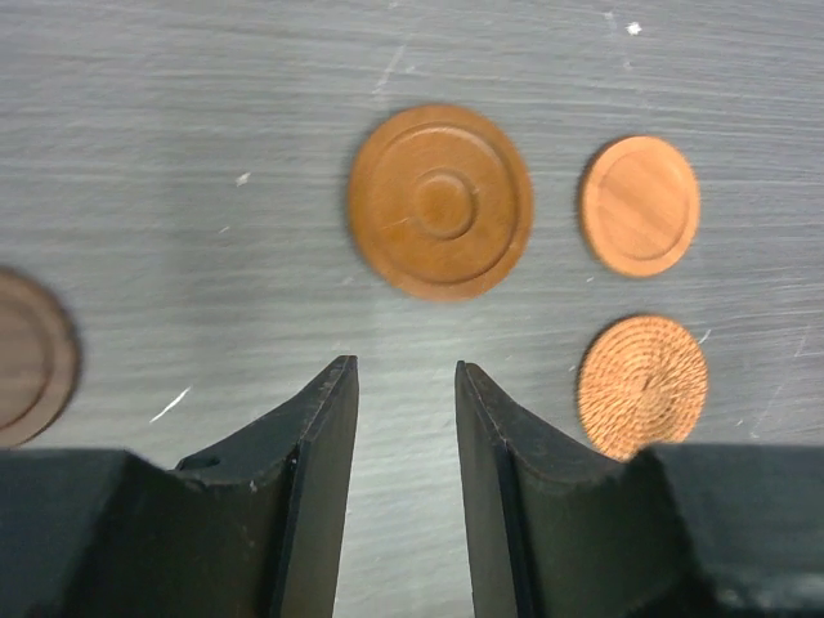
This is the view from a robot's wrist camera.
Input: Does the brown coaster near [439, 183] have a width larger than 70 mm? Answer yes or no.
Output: yes
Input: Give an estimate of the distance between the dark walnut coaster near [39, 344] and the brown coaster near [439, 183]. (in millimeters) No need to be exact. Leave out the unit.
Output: 217
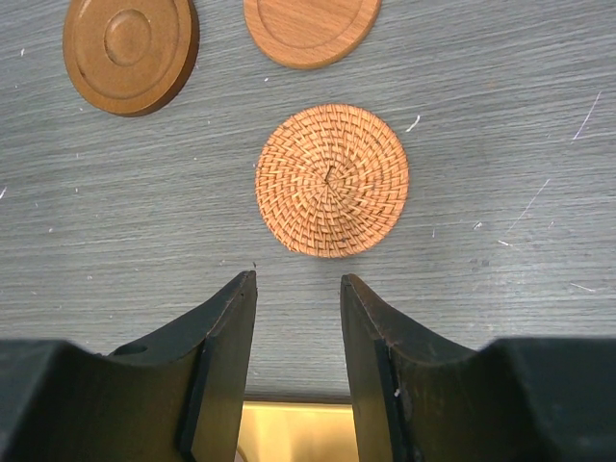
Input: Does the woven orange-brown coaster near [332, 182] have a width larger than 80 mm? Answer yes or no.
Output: yes
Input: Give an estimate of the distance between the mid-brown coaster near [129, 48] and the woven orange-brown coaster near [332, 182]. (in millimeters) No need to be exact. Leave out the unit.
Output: 181
